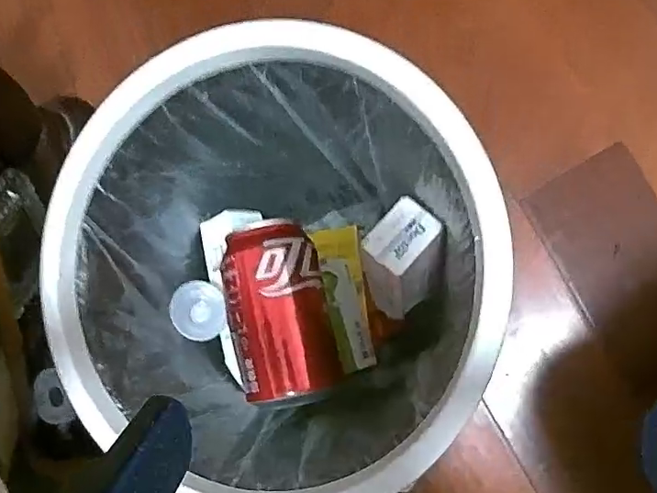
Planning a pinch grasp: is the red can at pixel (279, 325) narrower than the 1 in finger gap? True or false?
False.
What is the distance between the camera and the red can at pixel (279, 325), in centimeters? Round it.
32 cm.
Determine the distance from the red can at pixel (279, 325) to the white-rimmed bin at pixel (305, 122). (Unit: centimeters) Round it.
12 cm.
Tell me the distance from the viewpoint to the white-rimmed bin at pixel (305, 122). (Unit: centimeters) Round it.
34 cm.
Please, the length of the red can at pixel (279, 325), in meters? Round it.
0.11 m.
